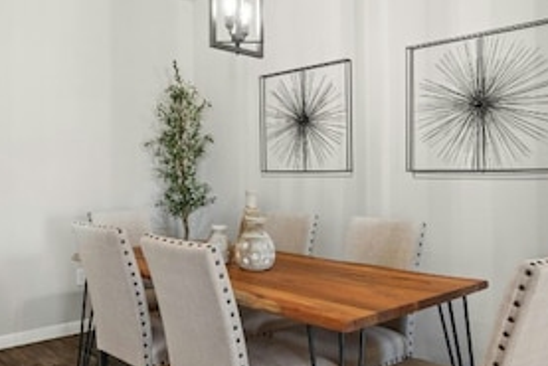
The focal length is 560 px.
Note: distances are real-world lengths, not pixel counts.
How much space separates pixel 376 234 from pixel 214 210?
1895 mm

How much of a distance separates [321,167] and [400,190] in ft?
1.99

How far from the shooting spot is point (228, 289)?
5.81 ft

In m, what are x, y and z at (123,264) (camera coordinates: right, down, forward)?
(-0.62, 0.33, 2.25)

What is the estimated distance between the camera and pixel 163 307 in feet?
6.54

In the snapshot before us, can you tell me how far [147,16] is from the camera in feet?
14.5

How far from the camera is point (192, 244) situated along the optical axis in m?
1.78

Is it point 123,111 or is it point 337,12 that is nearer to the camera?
point 337,12

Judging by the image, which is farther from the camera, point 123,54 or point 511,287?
point 123,54

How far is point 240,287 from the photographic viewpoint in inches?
81.6

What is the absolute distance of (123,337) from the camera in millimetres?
2406

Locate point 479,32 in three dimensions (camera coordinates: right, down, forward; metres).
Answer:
(1.03, -0.76, 2.96)

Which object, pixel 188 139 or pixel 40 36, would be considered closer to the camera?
pixel 40 36

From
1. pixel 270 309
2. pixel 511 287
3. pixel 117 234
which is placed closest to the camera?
pixel 511 287

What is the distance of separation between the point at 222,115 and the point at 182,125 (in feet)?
1.08

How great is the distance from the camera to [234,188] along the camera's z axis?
4.33m

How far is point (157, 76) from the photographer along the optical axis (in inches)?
177

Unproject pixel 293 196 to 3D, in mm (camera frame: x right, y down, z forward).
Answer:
(117, 97, 3906)

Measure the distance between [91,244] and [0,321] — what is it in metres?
1.70

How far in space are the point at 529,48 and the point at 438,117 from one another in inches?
21.6

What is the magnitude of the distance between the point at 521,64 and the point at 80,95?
9.36 ft

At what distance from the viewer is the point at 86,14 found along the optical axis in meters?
4.04

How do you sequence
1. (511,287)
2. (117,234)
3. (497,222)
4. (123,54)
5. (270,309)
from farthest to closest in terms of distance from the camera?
(123,54) → (497,222) → (117,234) → (270,309) → (511,287)
